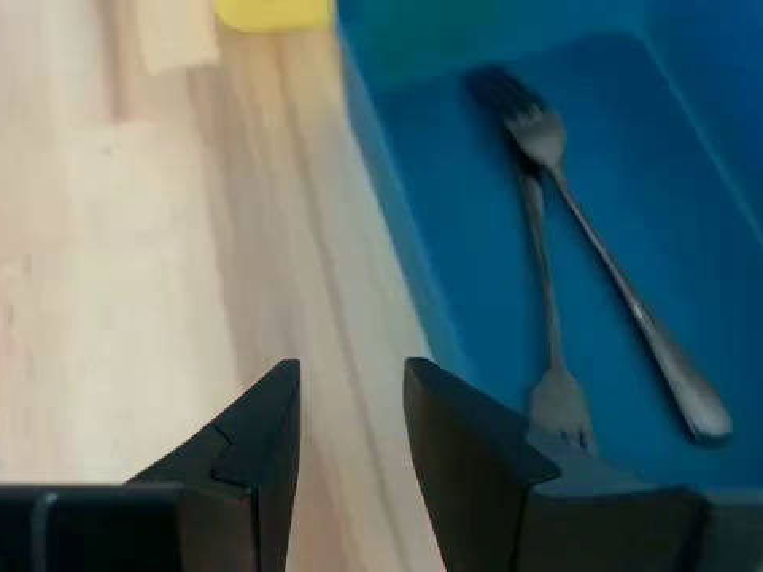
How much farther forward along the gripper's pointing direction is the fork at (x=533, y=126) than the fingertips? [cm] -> Something like 16.7 cm.
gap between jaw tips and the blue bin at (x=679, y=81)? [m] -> About 0.267 m.
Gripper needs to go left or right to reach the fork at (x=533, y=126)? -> Should be right.
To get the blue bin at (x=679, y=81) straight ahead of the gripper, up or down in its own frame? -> The gripper should go up.
